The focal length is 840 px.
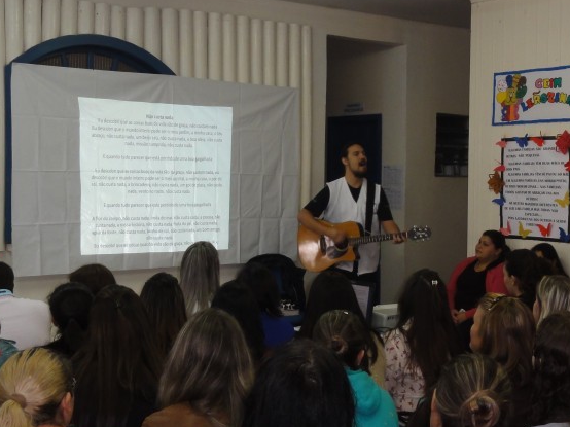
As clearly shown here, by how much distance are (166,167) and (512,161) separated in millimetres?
2693

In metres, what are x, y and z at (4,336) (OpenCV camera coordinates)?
(-1.17, 0.52, 3.60)

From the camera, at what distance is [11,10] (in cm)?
576

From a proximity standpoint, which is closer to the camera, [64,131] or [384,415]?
[384,415]

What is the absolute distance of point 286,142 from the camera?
7111 millimetres

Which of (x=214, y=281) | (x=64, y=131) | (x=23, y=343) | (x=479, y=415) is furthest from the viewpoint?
(x=64, y=131)

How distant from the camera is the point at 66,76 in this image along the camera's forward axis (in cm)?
600

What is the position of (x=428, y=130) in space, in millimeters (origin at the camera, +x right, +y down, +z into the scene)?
(1373, -798, 8003)

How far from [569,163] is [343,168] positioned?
3.20 metres

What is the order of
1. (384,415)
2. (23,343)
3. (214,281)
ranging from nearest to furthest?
1. (384,415)
2. (23,343)
3. (214,281)

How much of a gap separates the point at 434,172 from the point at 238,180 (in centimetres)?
219

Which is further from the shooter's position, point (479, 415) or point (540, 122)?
point (540, 122)

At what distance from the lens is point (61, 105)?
6000 mm

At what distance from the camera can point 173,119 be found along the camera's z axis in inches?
257

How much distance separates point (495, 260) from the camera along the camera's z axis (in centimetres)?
570

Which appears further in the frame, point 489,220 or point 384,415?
point 489,220

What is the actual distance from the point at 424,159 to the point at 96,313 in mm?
5719

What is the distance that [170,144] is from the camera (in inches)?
257

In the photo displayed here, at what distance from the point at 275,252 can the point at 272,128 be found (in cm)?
104

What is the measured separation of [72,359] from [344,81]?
6.29 meters

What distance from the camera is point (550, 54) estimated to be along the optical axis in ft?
20.4

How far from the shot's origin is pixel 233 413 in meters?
2.09

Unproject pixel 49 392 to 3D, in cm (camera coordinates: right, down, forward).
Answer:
(-53, 40, 192)
